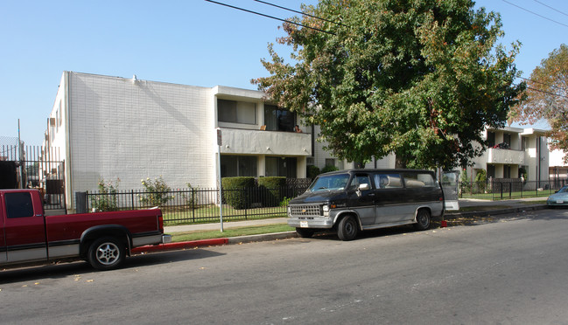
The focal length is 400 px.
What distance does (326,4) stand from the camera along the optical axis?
16.2 meters

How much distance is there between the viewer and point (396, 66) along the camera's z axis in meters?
14.5

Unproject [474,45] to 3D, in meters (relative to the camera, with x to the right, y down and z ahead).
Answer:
(6.02, -3.69, 12.60)

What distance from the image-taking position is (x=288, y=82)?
16.6 m

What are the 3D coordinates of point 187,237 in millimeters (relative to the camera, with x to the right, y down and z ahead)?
(-2737, 2128, 11359)

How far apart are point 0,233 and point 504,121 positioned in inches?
647

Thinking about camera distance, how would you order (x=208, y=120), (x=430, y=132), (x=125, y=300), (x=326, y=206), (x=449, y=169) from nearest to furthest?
(x=125, y=300), (x=326, y=206), (x=430, y=132), (x=449, y=169), (x=208, y=120)

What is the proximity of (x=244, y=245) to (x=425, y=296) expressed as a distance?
613 centimetres

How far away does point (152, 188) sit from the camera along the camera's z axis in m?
18.1

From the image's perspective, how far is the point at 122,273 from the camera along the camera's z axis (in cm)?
765

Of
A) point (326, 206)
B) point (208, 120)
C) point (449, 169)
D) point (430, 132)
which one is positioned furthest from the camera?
point (208, 120)

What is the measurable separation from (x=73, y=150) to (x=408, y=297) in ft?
52.8

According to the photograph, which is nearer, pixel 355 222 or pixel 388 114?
pixel 355 222

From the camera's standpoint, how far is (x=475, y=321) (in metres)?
4.57

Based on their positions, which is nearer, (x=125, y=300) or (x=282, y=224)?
(x=125, y=300)

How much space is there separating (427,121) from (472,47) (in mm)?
2638

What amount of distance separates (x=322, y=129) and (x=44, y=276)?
12.2m

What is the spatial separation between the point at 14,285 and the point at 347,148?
1277 cm

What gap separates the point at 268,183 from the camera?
1991 cm

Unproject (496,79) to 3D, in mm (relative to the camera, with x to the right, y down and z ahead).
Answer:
(7116, -2797, 13367)

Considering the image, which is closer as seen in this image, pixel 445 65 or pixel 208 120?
pixel 445 65

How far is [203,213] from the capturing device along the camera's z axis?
1659 cm

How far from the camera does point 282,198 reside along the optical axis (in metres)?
18.2
